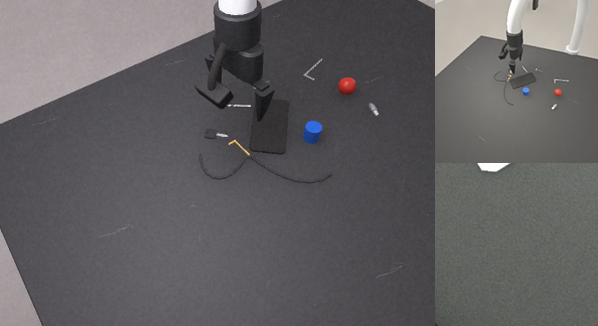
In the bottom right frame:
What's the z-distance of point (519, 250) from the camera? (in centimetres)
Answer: Approximately 14 cm.
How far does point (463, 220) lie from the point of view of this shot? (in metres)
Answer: Approximately 0.13 m.
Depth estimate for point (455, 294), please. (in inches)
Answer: Approximately 6 in.
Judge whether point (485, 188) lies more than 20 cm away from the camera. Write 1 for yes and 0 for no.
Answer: 0
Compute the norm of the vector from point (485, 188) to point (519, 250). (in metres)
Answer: Approximately 0.02 m.
